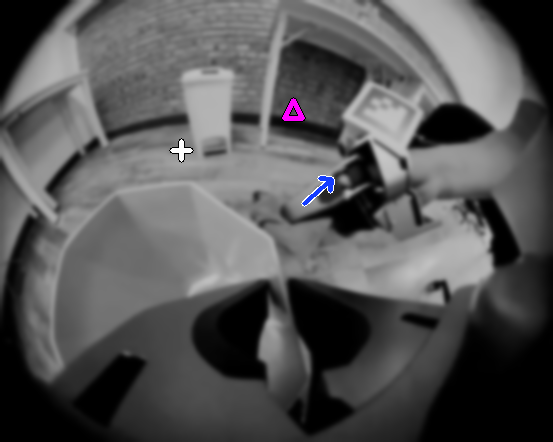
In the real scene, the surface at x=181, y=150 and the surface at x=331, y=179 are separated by 85 cm, point to point.
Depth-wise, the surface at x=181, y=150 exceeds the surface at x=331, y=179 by 49 cm.
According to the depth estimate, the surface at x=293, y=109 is 91 cm from the camera.
